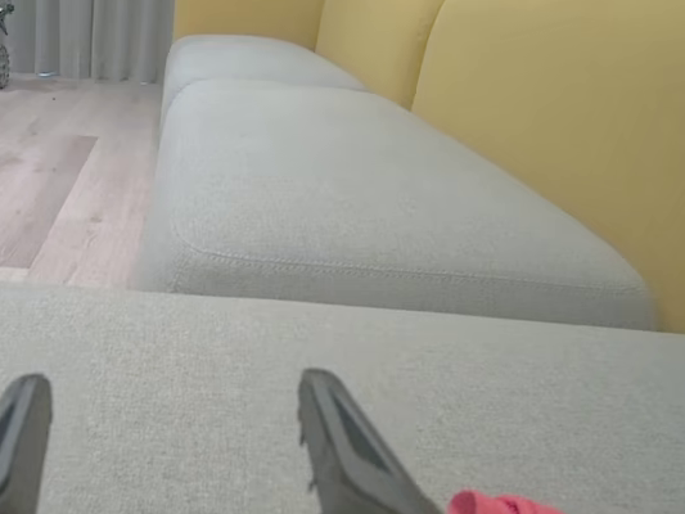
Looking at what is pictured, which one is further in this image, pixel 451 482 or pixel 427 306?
pixel 427 306

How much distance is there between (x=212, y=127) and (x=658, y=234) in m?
0.646

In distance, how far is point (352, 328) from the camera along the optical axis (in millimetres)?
463

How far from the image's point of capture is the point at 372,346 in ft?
1.430

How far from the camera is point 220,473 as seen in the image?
0.285 metres

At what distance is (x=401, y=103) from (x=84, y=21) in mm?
2463

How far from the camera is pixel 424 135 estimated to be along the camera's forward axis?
3.993ft

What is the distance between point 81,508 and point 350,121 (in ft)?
3.476

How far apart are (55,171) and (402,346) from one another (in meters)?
1.725

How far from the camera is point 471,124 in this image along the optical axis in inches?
55.15

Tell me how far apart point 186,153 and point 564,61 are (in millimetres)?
602

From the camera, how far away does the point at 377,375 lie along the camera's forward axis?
0.396 meters

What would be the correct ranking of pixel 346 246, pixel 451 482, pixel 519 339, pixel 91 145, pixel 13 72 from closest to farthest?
pixel 451 482, pixel 519 339, pixel 346 246, pixel 91 145, pixel 13 72

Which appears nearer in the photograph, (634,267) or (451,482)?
(451,482)

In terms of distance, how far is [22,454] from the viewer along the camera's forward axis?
0.077 metres

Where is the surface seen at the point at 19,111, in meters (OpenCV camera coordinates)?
(-1.376, -0.657, 2.567)

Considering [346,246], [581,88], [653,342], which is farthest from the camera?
[581,88]

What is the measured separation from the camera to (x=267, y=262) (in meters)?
0.662

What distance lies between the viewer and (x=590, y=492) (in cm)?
32.9

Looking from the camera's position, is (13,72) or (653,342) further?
(13,72)

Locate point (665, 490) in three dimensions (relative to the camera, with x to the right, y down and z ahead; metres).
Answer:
(0.156, 0.116, 0.344)

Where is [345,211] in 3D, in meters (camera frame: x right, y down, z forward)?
(0.000, -0.051, 0.759)

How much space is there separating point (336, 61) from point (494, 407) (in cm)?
225.0
